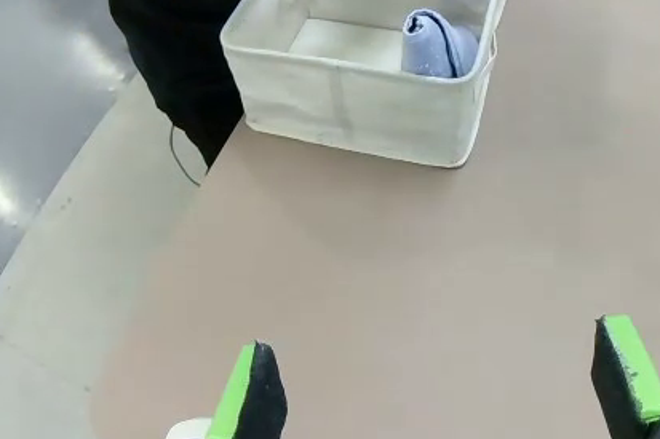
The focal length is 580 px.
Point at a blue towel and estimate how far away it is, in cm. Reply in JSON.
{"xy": [438, 48], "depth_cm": 55.2}
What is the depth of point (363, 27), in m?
0.794
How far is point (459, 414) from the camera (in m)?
0.513
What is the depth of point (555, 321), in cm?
55.7
